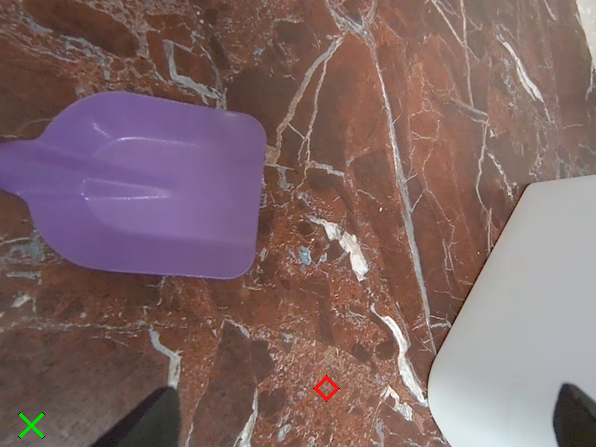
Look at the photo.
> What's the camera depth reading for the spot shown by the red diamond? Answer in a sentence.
It's roughly 23.3 cm from the lens.
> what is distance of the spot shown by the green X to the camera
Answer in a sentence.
The depth is 17.1 cm.
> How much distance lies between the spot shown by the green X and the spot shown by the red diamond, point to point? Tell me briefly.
About 13.5 cm, straight-line.
